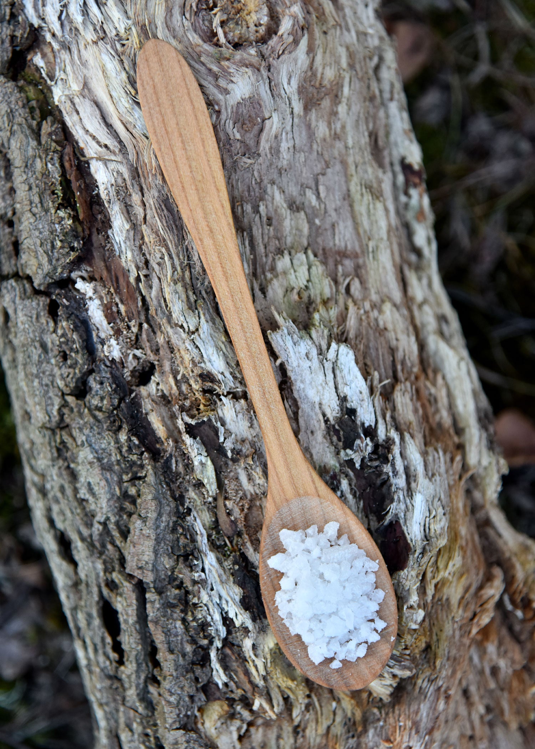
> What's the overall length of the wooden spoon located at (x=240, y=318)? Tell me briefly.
Taking its longest dimension, the wooden spoon located at (x=240, y=318) measures about 15.0cm.
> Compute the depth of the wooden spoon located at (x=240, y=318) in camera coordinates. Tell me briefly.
Relative to the camera, the wooden spoon located at (x=240, y=318) sits at a depth of 12.7cm.
